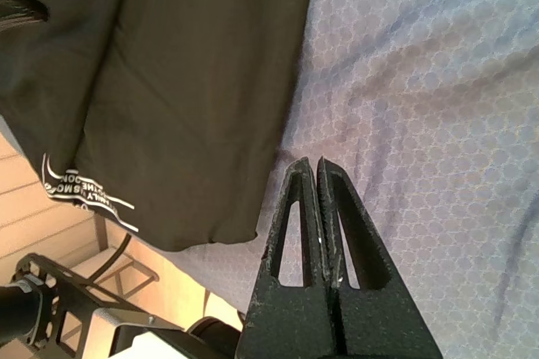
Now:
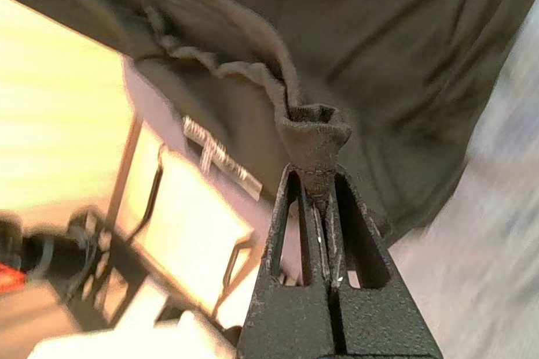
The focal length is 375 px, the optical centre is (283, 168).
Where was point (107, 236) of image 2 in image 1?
[52, 281]
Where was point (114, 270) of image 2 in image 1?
[68, 313]
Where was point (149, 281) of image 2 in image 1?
[99, 314]
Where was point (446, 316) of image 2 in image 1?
hidden
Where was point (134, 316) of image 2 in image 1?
[95, 351]
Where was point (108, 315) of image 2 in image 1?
[75, 356]
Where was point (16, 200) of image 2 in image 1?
out of view
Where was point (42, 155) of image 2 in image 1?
[1, 205]
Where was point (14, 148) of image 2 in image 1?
out of view
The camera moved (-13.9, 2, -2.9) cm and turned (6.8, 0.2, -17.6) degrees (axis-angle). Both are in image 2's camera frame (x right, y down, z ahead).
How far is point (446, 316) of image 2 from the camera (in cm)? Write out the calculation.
Match in image 1: hidden, so can't triangulate
Depth by eye ≈ 28.4 cm
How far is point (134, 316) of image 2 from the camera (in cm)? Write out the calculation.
Match in image 1: (95, 351)
Lens distortion: small
Corrected for the turn = (95, 351) rotated by (-6.8, -0.2, 17.6) degrees = (26, 338)
Disparity in x = 26 - 134 = -108 px
Pixels from centre = 26 - 283 = -257 px
Depth = (focal length · move right - pixels from centre · move ahead) / disparity = (375 · (-13.9) - (-257) · (-2.9)) / (-108) = (-5212.5 - 745.3) / (-108) = -5957.8 / (-108) = 55.2 cm
